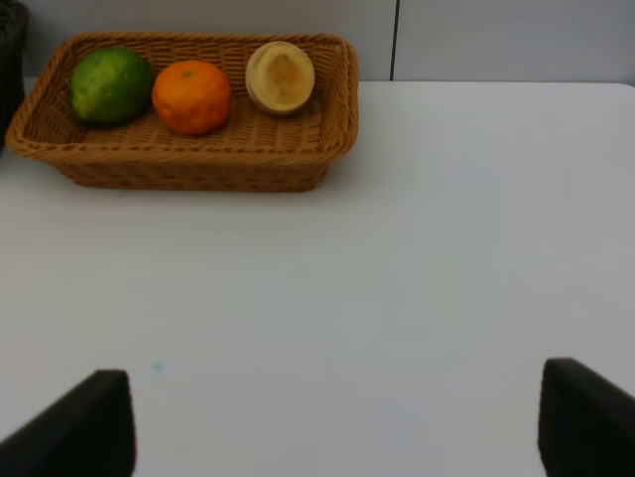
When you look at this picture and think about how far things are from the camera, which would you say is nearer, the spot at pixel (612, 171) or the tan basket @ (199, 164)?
Of the spot at pixel (612, 171) and the tan basket @ (199, 164), the shallower in depth is the tan basket @ (199, 164).
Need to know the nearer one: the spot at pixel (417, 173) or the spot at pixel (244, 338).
The spot at pixel (417, 173) and the spot at pixel (244, 338) differ in depth, and the closer of them is the spot at pixel (244, 338).
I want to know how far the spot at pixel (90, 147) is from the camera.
The estimated depth of the spot at pixel (90, 147) from the camera is 21.1 inches.
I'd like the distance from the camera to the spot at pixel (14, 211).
From the lens, the spot at pixel (14, 211) is about 22.4 inches away.
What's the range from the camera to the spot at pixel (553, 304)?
The camera is separated from the spot at pixel (553, 304) by 19.7 inches.
